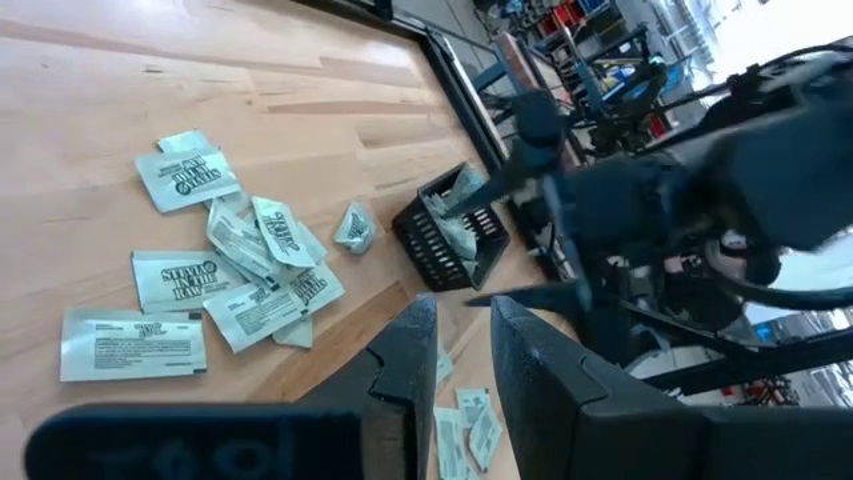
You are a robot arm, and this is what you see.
Q1. Which side edge, right or left, could the pale sachet located at 123,344 reach with the shorter sideways trip?
A1. left

Q2. In a 180-degree rotated copy of this photo, is the gripper to the right of the pale sachet located at 123,344?
A2. no

